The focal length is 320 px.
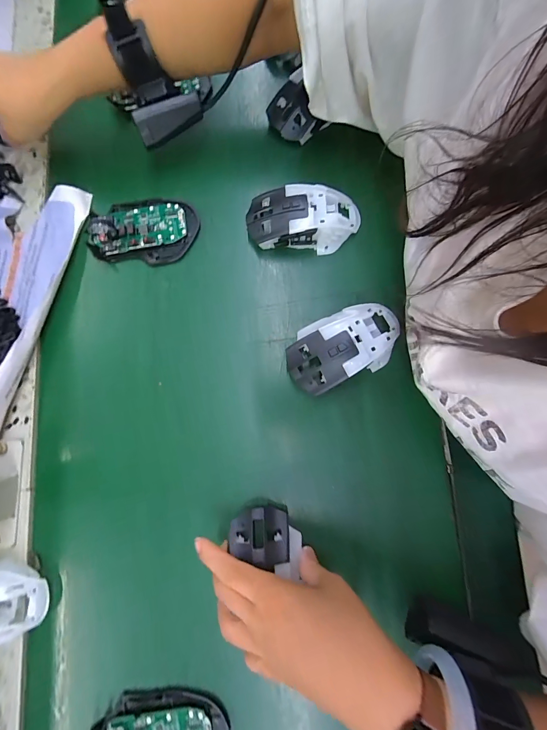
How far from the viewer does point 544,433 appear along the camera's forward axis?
191mm

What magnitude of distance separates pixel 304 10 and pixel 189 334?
289 millimetres

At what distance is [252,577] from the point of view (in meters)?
0.233

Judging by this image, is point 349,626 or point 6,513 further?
point 6,513

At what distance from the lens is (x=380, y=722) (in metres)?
0.176

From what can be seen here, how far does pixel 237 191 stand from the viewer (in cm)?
39.6

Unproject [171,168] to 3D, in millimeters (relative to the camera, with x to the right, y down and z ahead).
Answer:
(-124, -239, 393)

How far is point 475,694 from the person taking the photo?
19.1 centimetres

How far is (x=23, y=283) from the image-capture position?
0.343 metres

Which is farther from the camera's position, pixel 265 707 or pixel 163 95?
pixel 163 95

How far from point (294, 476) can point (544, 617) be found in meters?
0.221

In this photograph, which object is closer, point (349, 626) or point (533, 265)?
point (533, 265)

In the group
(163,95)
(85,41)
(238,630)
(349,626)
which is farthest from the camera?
(163,95)

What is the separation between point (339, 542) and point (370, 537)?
0.101ft

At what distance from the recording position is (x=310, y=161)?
36.7 cm

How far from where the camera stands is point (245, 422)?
378 millimetres

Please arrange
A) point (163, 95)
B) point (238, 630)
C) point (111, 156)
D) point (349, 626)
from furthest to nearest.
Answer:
point (111, 156) → point (163, 95) → point (238, 630) → point (349, 626)

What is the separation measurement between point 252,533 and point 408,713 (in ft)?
0.476

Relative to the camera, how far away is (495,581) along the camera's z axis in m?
0.265

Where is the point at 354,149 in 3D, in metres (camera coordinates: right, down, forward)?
(0.089, -0.237, 0.355)

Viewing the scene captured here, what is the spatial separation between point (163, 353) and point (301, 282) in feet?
0.568

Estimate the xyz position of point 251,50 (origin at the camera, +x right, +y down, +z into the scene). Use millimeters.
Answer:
(-20, -289, 297)

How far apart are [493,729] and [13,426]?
0.427 m
